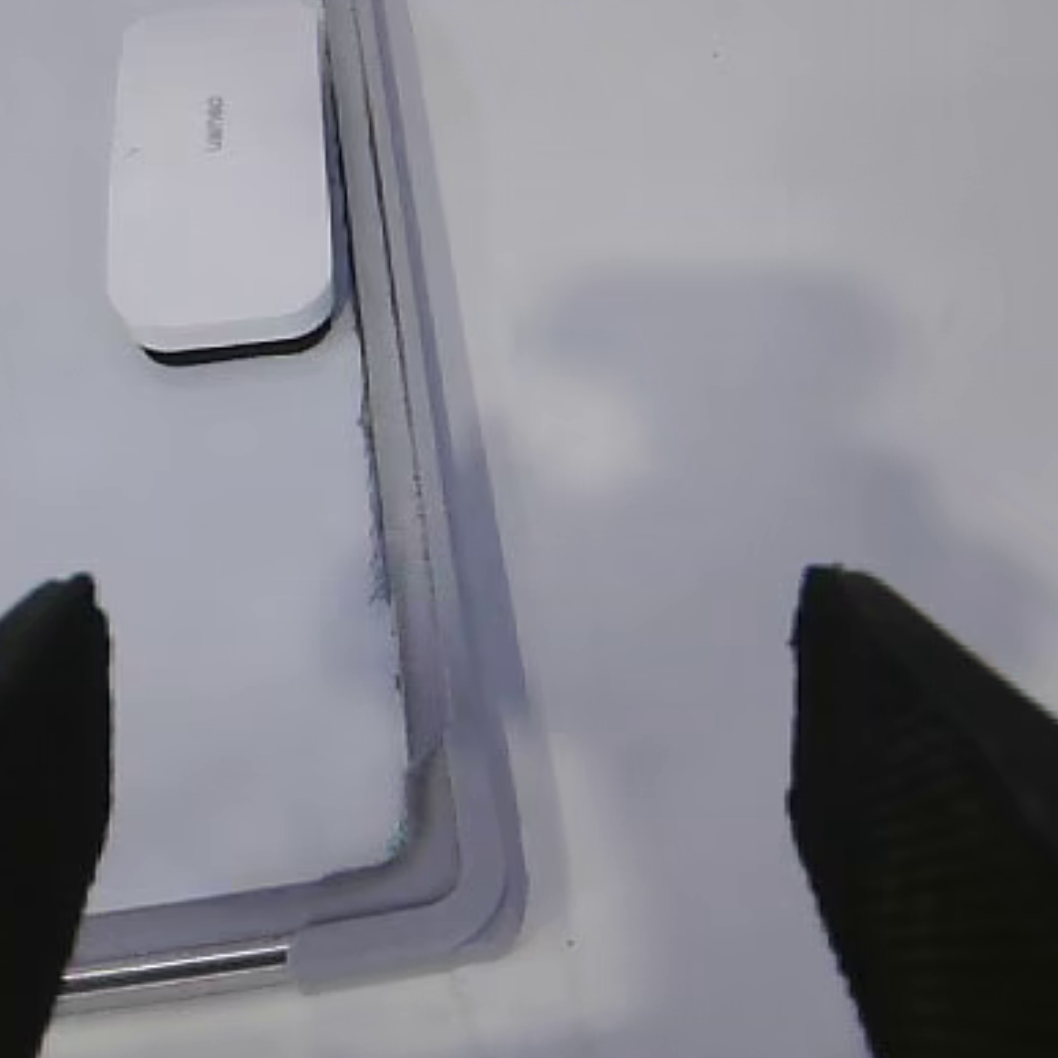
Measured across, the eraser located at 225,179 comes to 61 millimetres.
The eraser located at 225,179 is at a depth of 375 millimetres.
